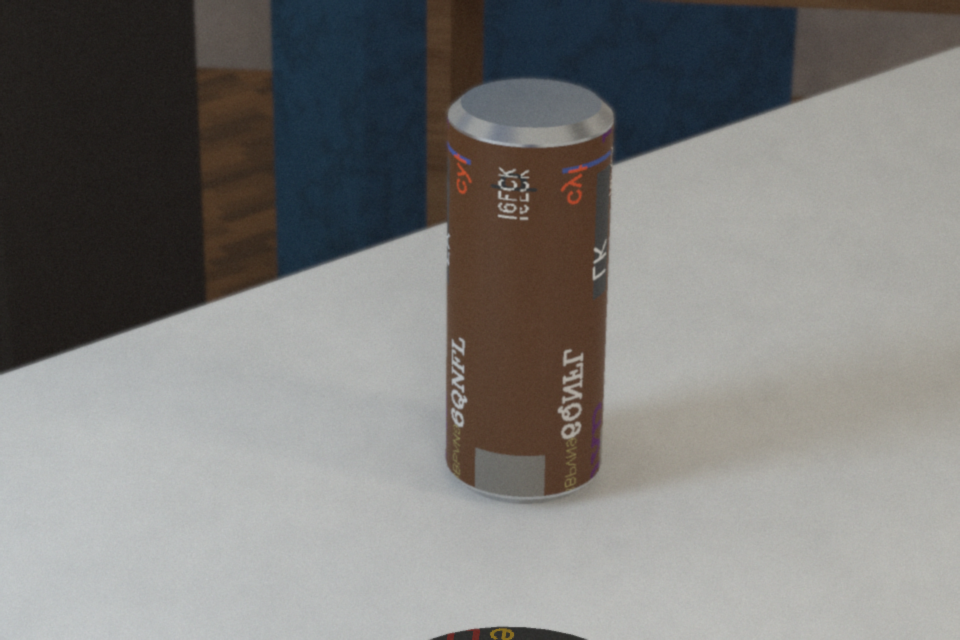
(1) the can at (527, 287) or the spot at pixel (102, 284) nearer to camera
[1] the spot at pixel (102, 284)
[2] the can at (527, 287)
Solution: [2] the can at (527, 287)
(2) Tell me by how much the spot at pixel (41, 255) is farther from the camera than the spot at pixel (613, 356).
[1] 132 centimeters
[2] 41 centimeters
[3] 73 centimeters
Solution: [1] 132 centimeters
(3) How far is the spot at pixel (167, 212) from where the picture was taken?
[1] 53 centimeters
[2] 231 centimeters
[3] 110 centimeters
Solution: [2] 231 centimeters
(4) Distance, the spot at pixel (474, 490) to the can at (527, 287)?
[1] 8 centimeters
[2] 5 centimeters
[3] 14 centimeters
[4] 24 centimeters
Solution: [1] 8 centimeters
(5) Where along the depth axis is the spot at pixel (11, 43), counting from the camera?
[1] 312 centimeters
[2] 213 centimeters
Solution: [2] 213 centimeters
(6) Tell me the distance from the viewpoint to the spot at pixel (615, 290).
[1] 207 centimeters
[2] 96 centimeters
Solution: [2] 96 centimeters
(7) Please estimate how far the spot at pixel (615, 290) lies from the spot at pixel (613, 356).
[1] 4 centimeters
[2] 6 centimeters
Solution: [2] 6 centimeters
